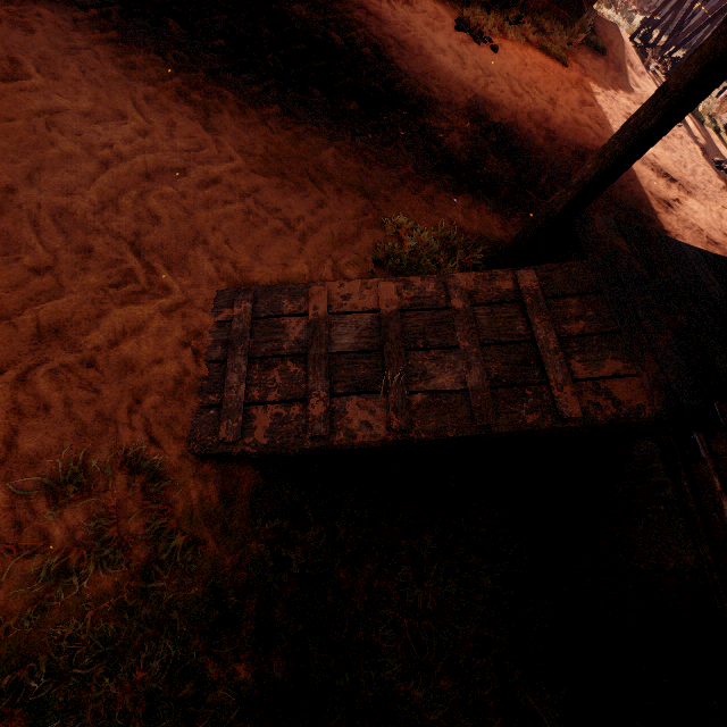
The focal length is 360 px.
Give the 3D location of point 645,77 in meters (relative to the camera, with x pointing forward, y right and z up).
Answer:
(9.62, 7.47, 7.56)

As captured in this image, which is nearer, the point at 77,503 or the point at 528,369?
the point at 77,503

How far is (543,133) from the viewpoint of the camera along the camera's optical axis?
219 inches

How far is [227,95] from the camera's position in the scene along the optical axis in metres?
3.25

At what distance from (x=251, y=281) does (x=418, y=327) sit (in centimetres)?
120

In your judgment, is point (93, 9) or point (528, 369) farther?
point (93, 9)

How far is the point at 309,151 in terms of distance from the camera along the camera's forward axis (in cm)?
335

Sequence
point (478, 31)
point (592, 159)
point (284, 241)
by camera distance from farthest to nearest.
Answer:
point (478, 31), point (284, 241), point (592, 159)

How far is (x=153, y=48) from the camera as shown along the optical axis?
3.21 metres

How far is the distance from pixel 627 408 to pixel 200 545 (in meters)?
2.23

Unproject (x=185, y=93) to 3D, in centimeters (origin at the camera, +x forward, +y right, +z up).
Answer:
(311, -152, 230)

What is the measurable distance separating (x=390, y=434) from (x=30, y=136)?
300 centimetres

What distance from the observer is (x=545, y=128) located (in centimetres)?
569

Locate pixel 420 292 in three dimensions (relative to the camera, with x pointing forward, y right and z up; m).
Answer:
(2.29, 0.36, 0.45)

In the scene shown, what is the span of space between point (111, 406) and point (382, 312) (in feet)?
5.06

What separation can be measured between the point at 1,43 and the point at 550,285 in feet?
13.8

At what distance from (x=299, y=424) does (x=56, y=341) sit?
1.35 m

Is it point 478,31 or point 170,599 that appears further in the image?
point 478,31

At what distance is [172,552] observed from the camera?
169cm

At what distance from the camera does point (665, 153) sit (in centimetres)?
737

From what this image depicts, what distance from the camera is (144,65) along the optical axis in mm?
3072

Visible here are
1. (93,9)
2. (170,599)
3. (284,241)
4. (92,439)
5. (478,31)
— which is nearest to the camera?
(170,599)

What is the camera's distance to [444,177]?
13.0ft
